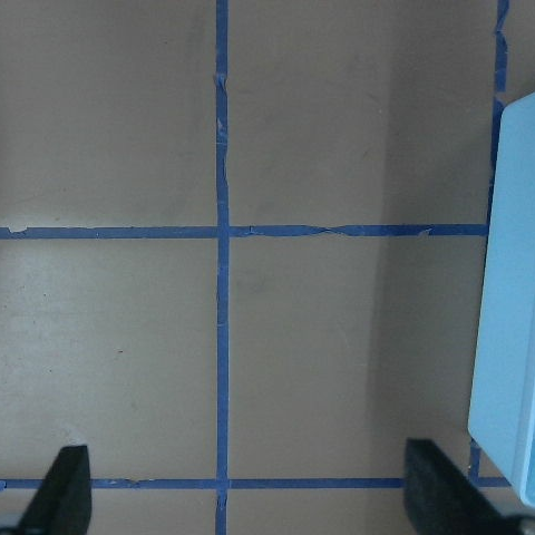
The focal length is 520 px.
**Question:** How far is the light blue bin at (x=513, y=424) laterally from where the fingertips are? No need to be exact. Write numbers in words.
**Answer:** right: twenty-two centimetres

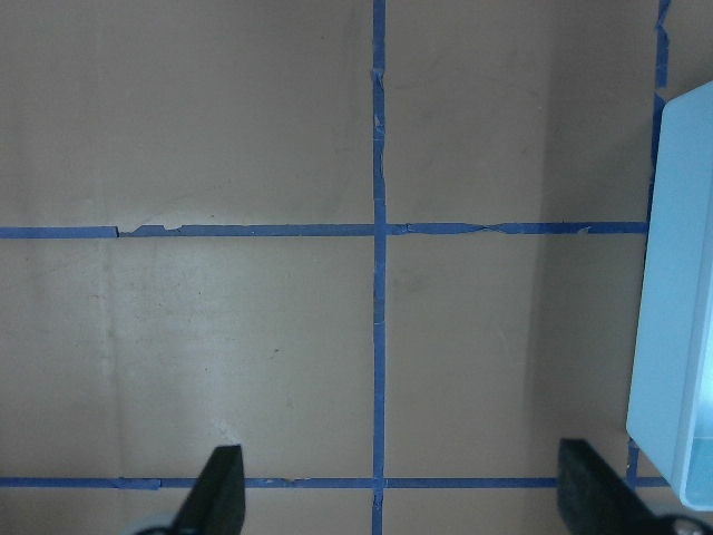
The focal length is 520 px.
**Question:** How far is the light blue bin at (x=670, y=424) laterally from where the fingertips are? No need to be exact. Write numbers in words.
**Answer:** right: twenty-three centimetres

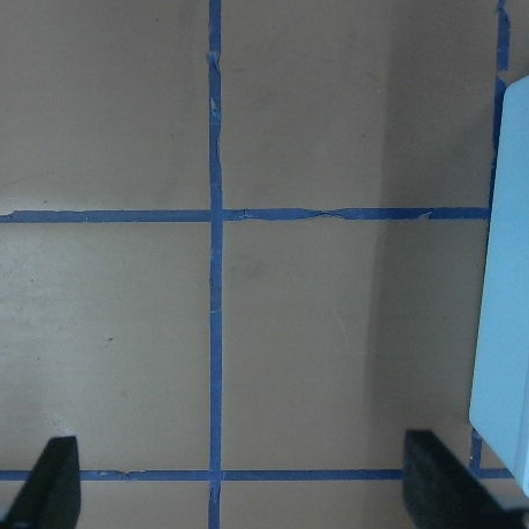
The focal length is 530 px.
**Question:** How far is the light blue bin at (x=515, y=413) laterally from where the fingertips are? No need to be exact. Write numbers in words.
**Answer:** right: twenty-two centimetres

